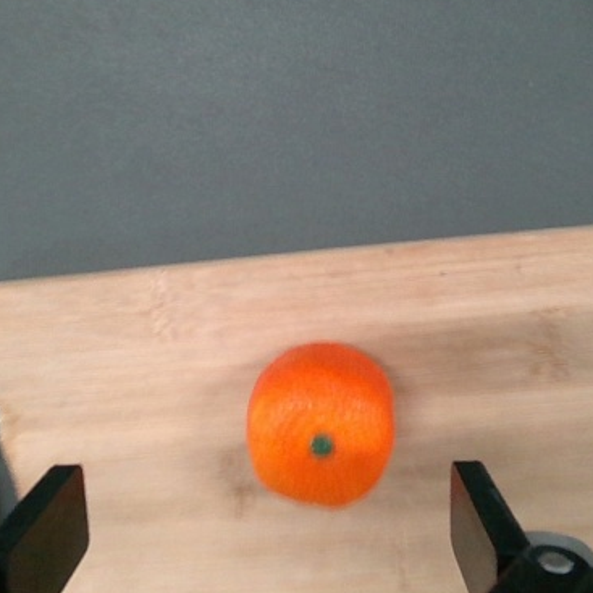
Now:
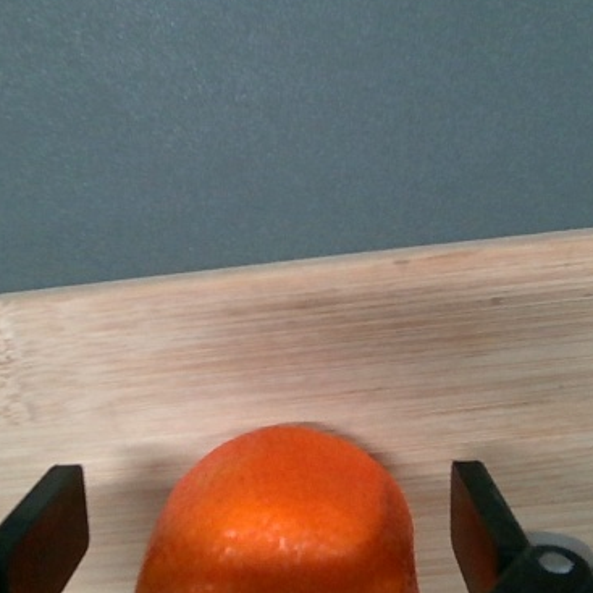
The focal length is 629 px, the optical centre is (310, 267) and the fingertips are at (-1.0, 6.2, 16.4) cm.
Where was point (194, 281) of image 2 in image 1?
[271, 260]
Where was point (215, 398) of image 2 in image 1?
[281, 327]
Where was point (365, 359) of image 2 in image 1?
[368, 306]
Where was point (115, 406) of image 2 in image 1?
[223, 331]
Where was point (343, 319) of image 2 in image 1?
[355, 283]
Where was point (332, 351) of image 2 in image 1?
[349, 301]
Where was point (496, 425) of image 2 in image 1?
[442, 346]
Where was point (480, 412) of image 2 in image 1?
[433, 338]
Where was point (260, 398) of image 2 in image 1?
[307, 328]
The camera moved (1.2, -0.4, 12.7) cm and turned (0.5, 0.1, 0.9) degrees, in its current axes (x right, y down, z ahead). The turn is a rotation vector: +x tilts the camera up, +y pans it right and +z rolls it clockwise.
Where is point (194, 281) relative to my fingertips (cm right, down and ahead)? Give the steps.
Match in image 1: (271, 260)
Lens distortion: small
With the camera's turn undone = (271, 260) rotated by (-0.5, -0.1, -0.9) degrees = (270, 266)
Parallax in x = 270 - 194 = 76 px
Pixels from centre = 270 - 310 = -40 px
Depth = (focal length · move right - pixels from centre · move ahead) / parallax = (629 · 1.2 - (-40) · 12.7) / 76 = (754.8 - (-508)) / 76 = 1262.8 / 76 = 16.6 cm
Right of the camera = (x - centre x) · depth / focal length = (194 - 310) · 16.6 / 629 = -3.1 cm
Down from the camera = (y - centre y) · depth / focal length = (281 - 267) · 16.6 / 629 = 0.4 cm
From the fingertips = (right, down, depth) - fingertips = (-3.1, 0.4, 16.6) - (-1.0, 6.2, 16.4) = (-2.1, -5.8, 0.2) cm
Between the fingers? no
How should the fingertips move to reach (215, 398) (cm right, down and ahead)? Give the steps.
Match in image 1: (281, 327)
Lens distortion: small
With the camera's turn undone = (281, 327) rotated by (-0.5, -0.1, -0.9) degrees = (281, 333)
Parallax in x = 281 - 215 = 66 px
Pixels from centre = 281 - 310 = -29 px
Depth = (focal length · move right - pixels from centre · move ahead) / parallax = (629 · 1.2 - (-29) · 12.7) / 66 = (754.8 - (-368.3)) / 66 = 1123.1 / 66 = 17.0 cm
Right of the camera = (x - centre x) · depth / focal length = (215 - 310) · 17.0 / 629 = -2.6 cm
Down from the camera = (y - centre y) · depth / focal length = (398 - 267) · 17.0 / 629 = 3.5 cm
From the fingertips = (right, down, depth) - fingertips = (-2.6, 3.5, 17.0) - (-1.0, 6.2, 16.4) = (-1.6, -2.7, 0.6) cm
Between the fingers? no
